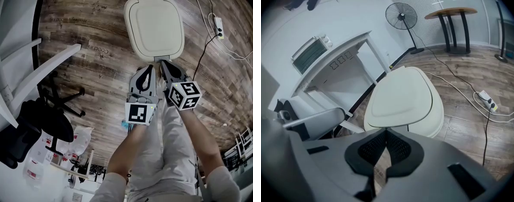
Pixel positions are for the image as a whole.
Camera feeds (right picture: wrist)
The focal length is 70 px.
Input: Is pixel (358, 93) nearer to the point the photo was taken from than pixel (369, 38)?
Output: no
Input: Let me check the distance from pixel (358, 93) to pixel (369, 38). Measure in inches.
Output: approx. 33.7 in
Input: Estimate how far from the lens pixel (399, 43) is. Measure in inches.
Output: approx. 56.7 in
Input: How far does pixel (388, 154) sit from pixel (357, 89) (inches)?
Output: approx. 40.4 in
Input: At what distance from the camera does pixel (367, 71) appear (inches)?
Output: approx. 40.8 in
Input: Say the depth of pixel (357, 89). Measure in inches.
Output: approx. 42.1 in
Input: Please identify which of pixel (388, 154) and pixel (404, 60) is nearest the camera.
Output: pixel (388, 154)
